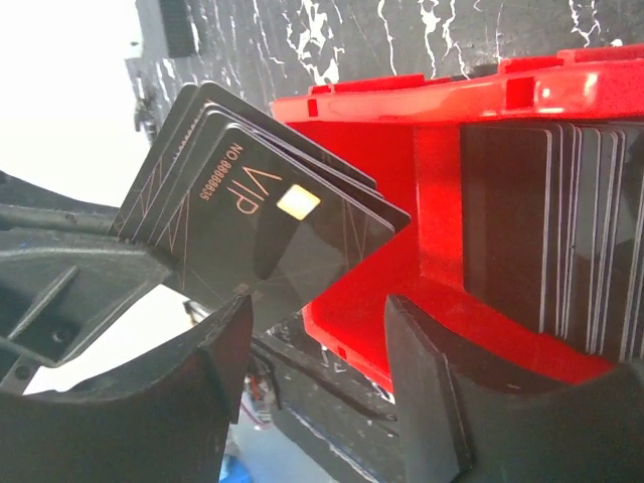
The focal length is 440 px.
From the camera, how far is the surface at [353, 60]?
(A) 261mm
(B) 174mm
A
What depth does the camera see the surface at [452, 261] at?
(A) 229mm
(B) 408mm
A
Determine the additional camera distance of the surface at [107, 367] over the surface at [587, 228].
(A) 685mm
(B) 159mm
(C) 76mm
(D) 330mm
A
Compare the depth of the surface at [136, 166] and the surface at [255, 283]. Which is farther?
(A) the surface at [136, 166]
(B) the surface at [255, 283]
A
